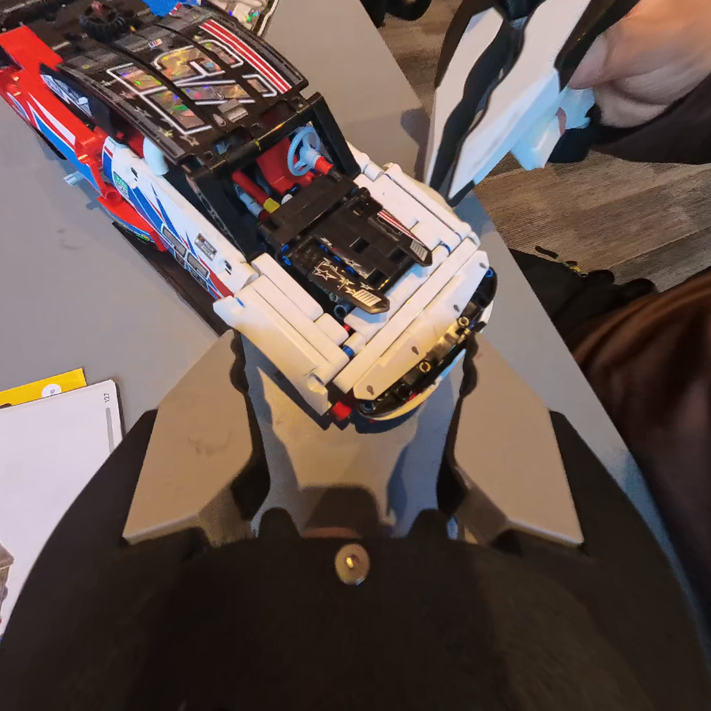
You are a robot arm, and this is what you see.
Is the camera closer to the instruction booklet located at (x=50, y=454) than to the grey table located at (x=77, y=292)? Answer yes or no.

Yes

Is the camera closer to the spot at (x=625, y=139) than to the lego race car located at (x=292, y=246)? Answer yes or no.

No

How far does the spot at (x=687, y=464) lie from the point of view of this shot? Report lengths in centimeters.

That's 17.4cm.

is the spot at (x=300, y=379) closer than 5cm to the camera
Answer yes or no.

No

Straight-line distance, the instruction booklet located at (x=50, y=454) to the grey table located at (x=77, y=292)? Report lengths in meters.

~0.085m

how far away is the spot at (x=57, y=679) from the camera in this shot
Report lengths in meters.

It's roughly 0.041m from the lens.

